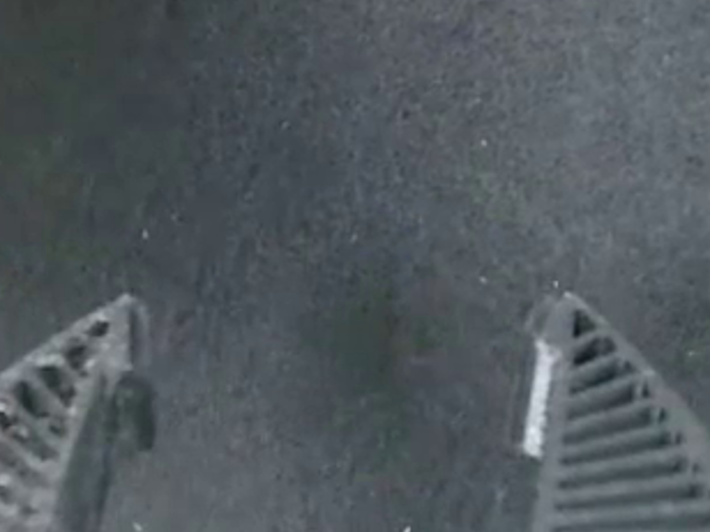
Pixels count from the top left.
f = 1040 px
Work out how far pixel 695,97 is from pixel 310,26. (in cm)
About 6.5 cm

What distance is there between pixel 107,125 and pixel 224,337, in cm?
About 4.2 cm

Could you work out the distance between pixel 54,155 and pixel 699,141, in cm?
About 10.7 cm

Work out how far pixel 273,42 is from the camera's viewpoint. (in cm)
About 17.7 cm

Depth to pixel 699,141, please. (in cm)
About 17.8 cm

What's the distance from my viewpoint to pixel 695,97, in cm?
About 17.9 cm

